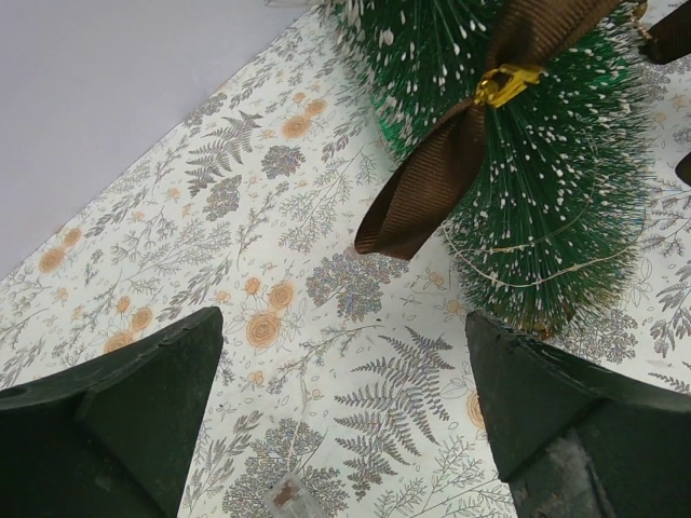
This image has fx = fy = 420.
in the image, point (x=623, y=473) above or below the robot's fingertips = below
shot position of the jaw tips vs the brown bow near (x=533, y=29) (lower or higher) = lower
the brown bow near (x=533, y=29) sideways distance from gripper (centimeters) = right by 4
